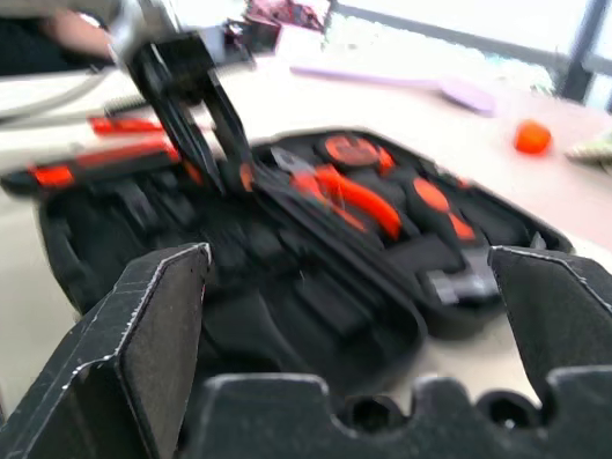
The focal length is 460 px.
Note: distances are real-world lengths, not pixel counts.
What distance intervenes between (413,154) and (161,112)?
219 millimetres

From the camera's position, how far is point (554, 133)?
21.58 inches

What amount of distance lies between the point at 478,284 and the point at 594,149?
0.29 metres

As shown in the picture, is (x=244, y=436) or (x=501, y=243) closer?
(x=244, y=436)

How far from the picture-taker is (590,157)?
1.540ft

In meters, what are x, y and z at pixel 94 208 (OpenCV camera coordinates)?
(-0.136, -0.013, 0.297)

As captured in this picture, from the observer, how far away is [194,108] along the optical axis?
0.33 m

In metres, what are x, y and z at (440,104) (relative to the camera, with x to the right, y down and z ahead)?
(0.185, -0.172, 0.627)

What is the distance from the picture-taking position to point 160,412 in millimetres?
68

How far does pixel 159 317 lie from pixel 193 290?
0.074 feet

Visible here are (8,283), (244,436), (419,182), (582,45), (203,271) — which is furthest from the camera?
(582,45)

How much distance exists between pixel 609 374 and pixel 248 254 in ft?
0.76

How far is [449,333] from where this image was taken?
0.786 feet

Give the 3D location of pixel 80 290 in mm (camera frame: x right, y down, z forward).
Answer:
(-116, 32, 237)

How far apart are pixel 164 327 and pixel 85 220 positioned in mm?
244

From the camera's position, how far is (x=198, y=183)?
0.32m

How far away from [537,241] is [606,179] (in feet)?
0.67

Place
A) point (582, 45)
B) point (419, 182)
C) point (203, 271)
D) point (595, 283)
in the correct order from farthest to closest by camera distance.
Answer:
point (582, 45), point (419, 182), point (203, 271), point (595, 283)

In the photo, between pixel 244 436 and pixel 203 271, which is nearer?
pixel 244 436

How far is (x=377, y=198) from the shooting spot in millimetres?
332

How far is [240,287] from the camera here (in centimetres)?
24.9

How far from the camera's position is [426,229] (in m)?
0.31

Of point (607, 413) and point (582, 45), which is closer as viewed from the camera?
point (607, 413)
